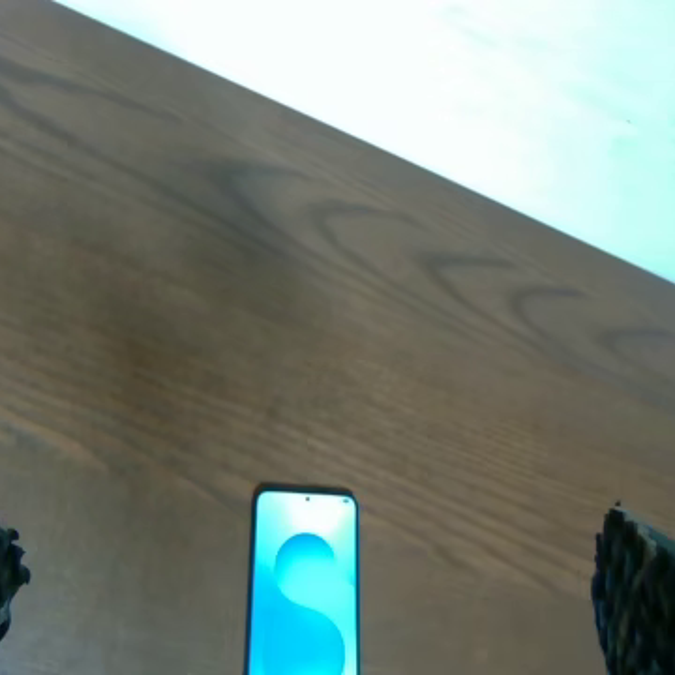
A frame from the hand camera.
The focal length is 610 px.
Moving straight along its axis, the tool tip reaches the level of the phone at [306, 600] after 21 cm.
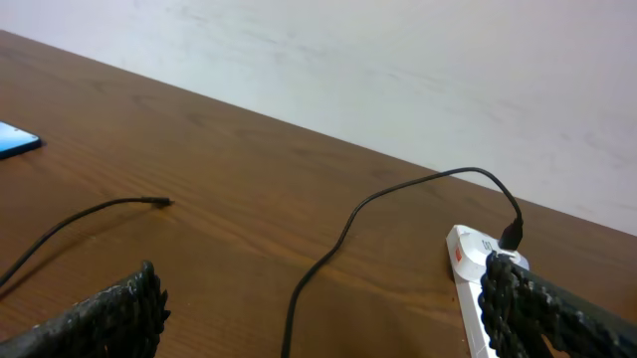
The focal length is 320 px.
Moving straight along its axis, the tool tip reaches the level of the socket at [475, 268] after 19 cm.
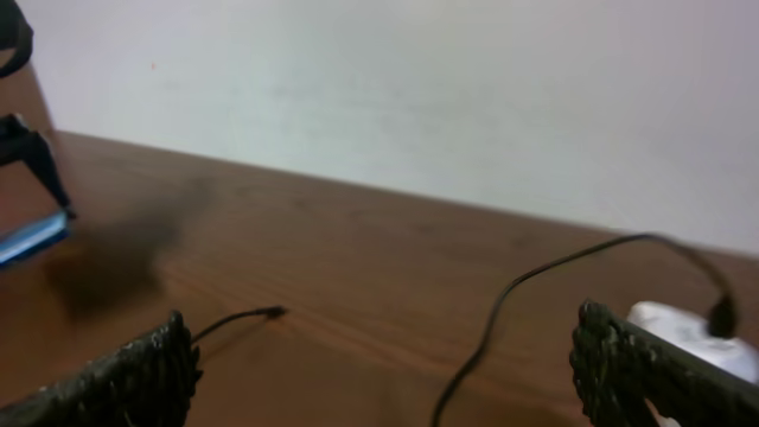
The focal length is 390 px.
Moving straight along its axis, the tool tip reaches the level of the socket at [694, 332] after 16 cm.
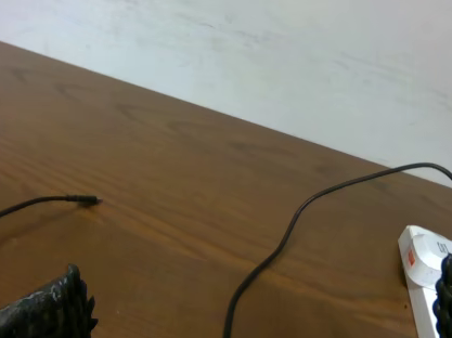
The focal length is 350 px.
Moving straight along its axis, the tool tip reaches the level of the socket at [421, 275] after 19 cm.
